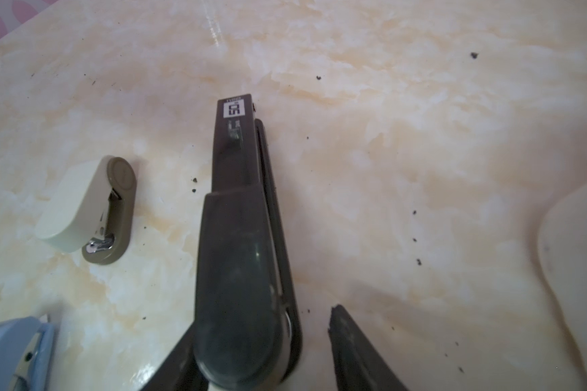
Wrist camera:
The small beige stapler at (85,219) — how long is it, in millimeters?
Approximately 65 mm.

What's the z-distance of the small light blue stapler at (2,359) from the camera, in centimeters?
Around 10.7 cm.

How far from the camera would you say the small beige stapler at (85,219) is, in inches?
Estimated at 4.9 in.

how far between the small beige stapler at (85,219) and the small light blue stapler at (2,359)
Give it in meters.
Somewhere around 0.067 m.

